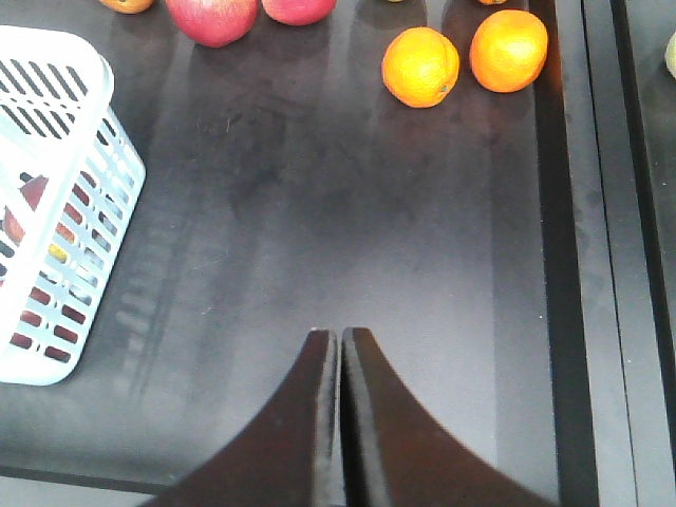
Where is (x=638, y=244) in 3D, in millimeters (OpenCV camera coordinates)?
(233, 5, 406)

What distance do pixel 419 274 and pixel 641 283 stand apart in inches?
6.79

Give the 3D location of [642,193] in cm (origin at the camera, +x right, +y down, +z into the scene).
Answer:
(26.6, -3.9, 45.8)

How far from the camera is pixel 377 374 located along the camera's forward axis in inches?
3.95

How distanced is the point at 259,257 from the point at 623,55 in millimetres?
386

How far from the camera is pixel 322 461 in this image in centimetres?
7.0

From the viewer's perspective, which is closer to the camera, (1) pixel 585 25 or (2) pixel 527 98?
(1) pixel 585 25

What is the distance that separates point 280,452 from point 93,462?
0.426m

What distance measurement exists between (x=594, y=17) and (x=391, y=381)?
520 mm

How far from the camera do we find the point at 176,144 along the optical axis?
542 millimetres

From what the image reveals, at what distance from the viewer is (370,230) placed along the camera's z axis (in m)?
0.495

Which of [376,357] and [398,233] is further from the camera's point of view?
[398,233]

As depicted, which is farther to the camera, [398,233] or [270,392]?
[398,233]

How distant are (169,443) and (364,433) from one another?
39.9 centimetres

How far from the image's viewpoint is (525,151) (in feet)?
1.700

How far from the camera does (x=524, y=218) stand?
0.491 m

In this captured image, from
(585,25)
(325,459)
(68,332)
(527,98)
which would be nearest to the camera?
(325,459)

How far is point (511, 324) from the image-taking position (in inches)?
17.89

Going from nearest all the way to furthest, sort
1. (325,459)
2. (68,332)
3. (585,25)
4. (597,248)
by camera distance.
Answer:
(325,459)
(597,248)
(68,332)
(585,25)

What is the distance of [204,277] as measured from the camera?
0.484 metres

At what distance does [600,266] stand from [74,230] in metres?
0.406

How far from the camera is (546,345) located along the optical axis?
44.6 cm

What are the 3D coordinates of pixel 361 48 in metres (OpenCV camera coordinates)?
(0.030, -0.211, 0.583)
